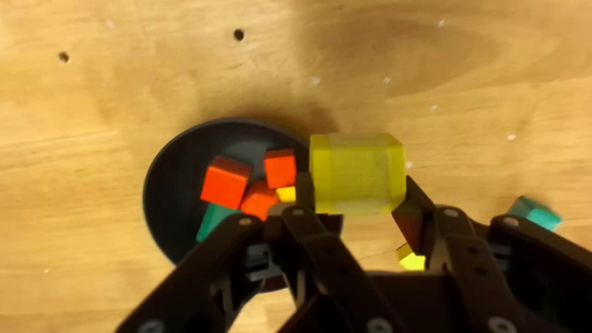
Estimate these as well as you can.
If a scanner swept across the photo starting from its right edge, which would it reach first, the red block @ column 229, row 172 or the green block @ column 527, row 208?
the green block

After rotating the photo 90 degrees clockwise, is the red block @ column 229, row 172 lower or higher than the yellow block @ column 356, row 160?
higher

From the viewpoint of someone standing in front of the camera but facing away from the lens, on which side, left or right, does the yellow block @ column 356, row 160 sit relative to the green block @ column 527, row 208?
left

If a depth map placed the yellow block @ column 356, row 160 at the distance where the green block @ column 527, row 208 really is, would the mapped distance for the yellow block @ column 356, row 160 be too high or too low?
too high

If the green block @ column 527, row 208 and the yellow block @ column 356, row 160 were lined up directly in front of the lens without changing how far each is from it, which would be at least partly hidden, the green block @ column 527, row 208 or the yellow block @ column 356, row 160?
the green block

